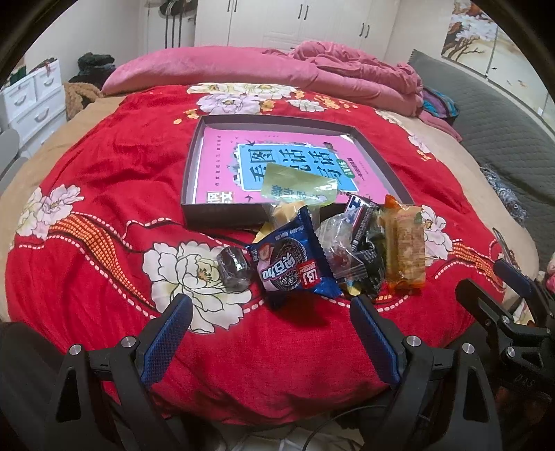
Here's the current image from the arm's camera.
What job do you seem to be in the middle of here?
I seem to be sorting or packing small packets and other items beside a shallow box on a bed.
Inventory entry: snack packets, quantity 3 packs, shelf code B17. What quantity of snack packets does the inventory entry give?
The entry gives a quantity of 3 packs.
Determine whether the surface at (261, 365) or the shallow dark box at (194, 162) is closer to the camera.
From the camera's viewpoint, the closer of the surface at (261, 365) and the shallow dark box at (194, 162) is the surface at (261, 365).
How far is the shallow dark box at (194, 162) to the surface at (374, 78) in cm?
The real-world distance between the shallow dark box at (194, 162) and the surface at (374, 78) is approximately 92.7 cm.
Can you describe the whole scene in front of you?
A red bedspread with large white flowers is spread over a bed, and a shallow dark-edged box with a pink and purple inside sits on it. A pile of colourful packets and small items lies in front of the box, with rolled pink bedding behind it. Black gripper or robot parts show at the lower corners, and there are white cabinets in the background.
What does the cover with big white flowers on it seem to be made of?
It seems to be made of soft woven fabric.
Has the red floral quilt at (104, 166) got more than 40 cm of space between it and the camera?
No
